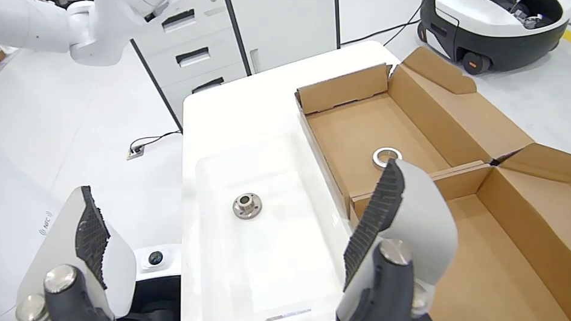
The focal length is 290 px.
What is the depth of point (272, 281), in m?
0.450
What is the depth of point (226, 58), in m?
1.095
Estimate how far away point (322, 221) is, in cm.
49.3
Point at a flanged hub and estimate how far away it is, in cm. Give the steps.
Position in the image: (247, 207)
Opposite edges: (233, 213), (260, 199)
Apparent size = √((260 - 233)² + (213 - 199)²) = 30 px
Real size ≈ 5.6 cm
Distance = focal length · real size / apparent size = 290 · 5.6 / 30 = 54.1 cm
